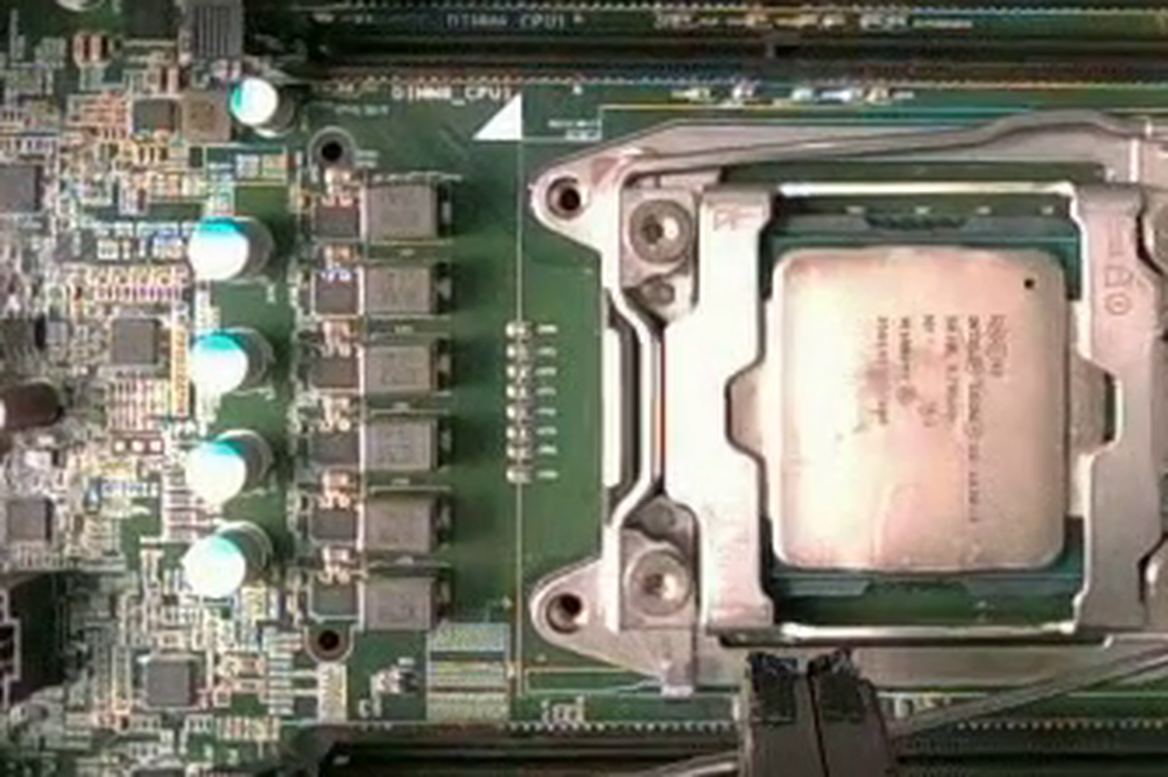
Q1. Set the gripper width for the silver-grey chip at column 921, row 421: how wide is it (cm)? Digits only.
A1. 3.9

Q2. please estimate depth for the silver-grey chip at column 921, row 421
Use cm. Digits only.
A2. 18.4

